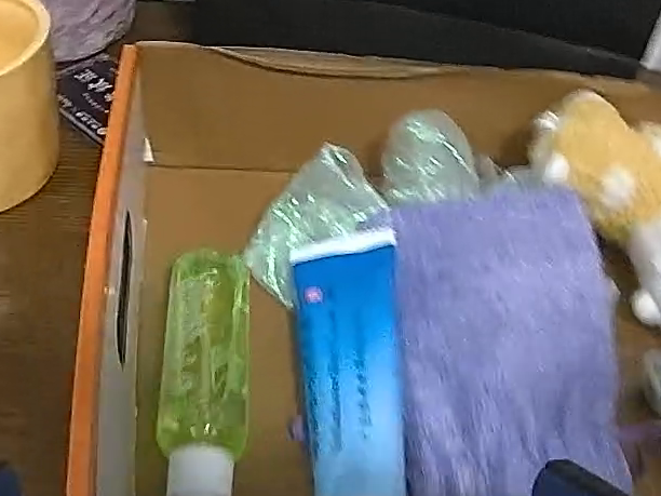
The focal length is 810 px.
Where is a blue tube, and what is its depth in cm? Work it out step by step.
Position in the image: (347, 374)
Edges: (300, 385), (403, 380)
Apparent span = sqrt((403 - 300)**2 + (385 - 380)**2) = 103 px
Physical span ~ 3.8 cm
Distance from the camera = focal length * physical span / apparent span = 810 * 3.8 / 103 = 29.9 cm
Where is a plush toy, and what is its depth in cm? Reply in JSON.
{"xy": [655, 213], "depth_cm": 35.2}
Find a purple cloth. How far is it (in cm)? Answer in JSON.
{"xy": [502, 342], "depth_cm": 29.2}
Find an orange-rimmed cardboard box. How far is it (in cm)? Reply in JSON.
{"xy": [102, 298], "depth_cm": 24.9}
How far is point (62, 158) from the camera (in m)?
0.396
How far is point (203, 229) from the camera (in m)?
0.368
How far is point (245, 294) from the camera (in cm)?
33.3
